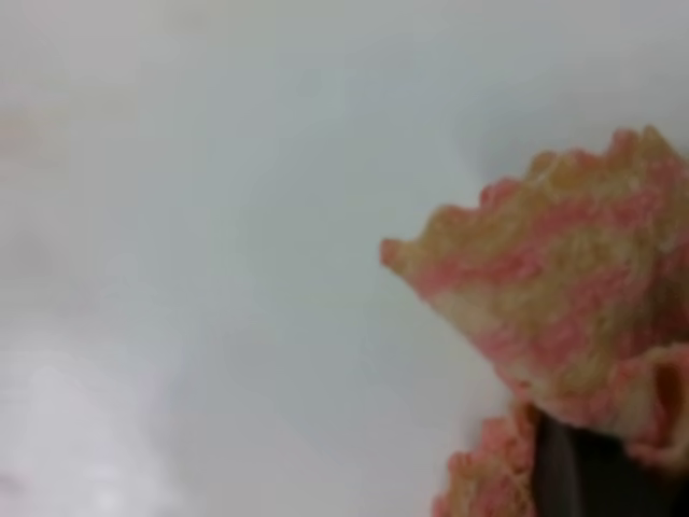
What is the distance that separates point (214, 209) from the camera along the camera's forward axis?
0.158m

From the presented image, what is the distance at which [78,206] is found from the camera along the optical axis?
167mm

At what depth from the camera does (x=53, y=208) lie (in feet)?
0.554

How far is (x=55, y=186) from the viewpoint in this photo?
169 millimetres

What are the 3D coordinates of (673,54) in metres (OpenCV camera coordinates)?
(0.070, -0.046, 0.136)

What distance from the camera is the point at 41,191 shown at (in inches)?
6.68

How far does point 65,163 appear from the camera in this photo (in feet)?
0.551

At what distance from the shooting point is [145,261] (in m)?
0.163

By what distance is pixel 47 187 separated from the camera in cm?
16.9

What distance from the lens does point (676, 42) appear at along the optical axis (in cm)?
13.5
